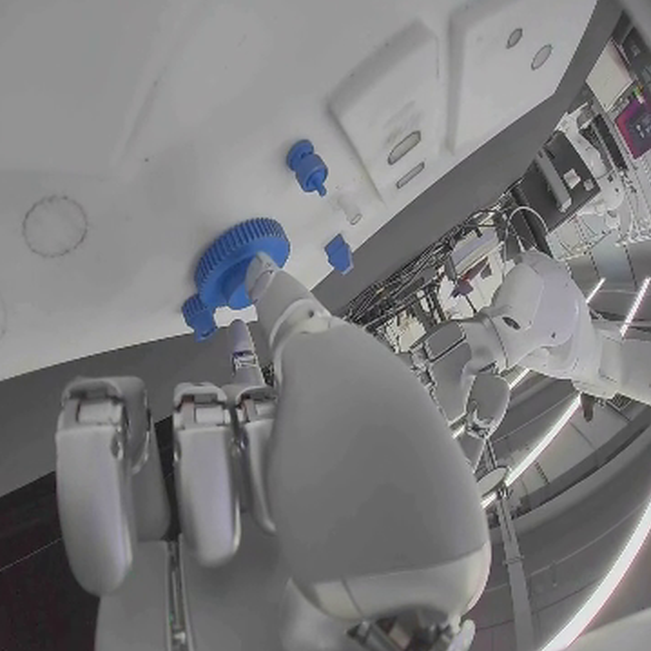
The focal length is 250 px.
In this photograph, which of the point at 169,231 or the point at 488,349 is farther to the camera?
the point at 488,349

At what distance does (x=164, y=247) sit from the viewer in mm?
95

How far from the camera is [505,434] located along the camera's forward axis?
3.67 m

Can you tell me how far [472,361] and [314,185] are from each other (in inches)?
9.12

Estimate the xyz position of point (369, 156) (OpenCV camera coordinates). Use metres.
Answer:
(0.024, -0.074, 0.123)

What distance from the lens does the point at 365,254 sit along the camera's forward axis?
31.5 centimetres

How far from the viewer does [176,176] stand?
73 mm

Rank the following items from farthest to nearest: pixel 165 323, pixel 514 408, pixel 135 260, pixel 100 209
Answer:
pixel 514 408 → pixel 165 323 → pixel 135 260 → pixel 100 209

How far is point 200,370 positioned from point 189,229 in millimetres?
236

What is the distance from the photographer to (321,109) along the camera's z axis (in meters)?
0.09

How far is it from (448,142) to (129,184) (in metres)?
0.20

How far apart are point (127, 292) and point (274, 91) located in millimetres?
100

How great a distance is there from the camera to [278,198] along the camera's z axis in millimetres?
123

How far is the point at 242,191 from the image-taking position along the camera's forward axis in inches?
4.01

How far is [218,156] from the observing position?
7.9cm

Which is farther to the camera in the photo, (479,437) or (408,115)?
(479,437)

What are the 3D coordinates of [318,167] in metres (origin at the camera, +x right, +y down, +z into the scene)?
(-0.002, -0.055, 0.099)
